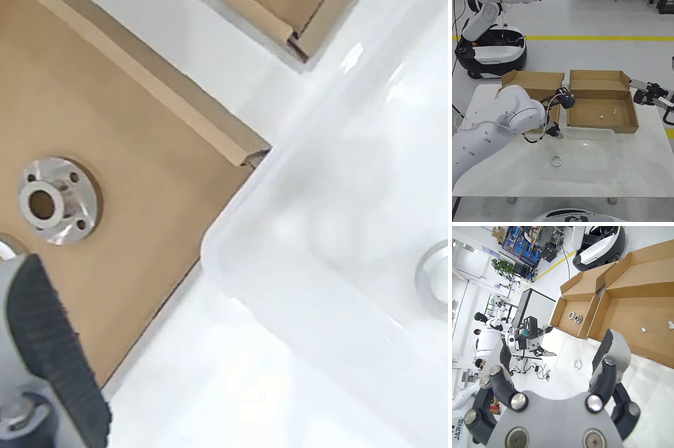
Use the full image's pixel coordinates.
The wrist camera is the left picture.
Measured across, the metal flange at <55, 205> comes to 4.9 centimetres.
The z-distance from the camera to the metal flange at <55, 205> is 30.2 centimetres.
